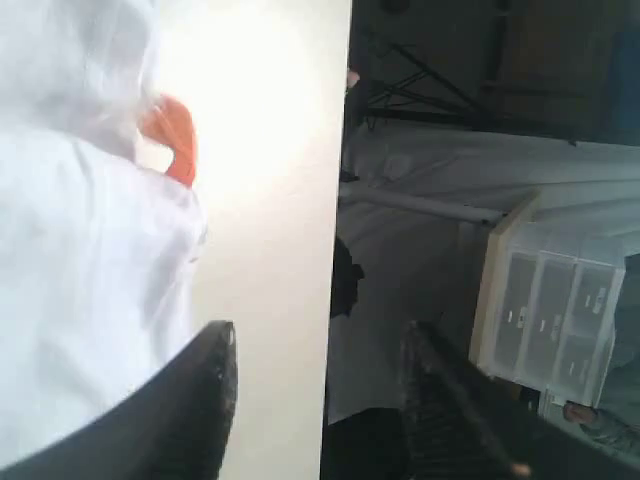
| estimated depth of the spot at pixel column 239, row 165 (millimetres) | 291 |
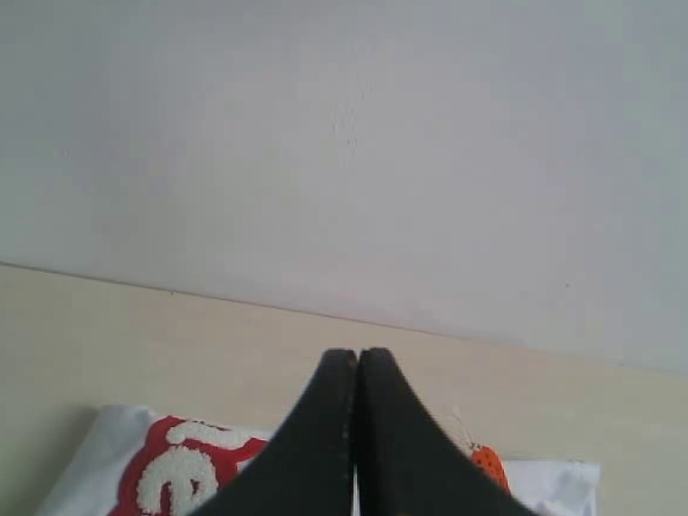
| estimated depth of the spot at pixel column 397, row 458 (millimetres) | 79 |
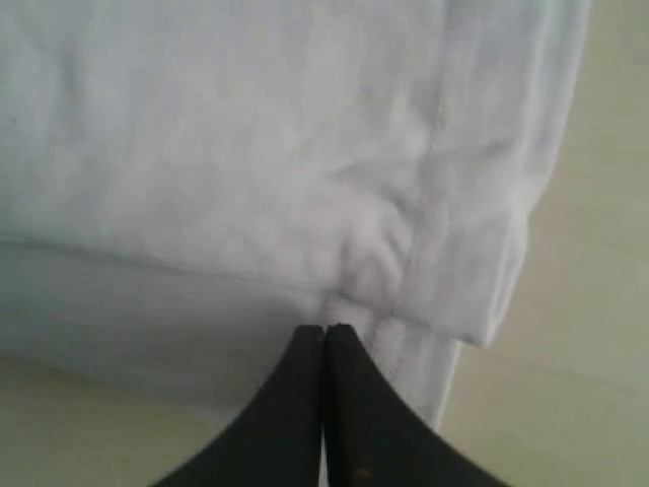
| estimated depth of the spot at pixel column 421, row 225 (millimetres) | 123 |
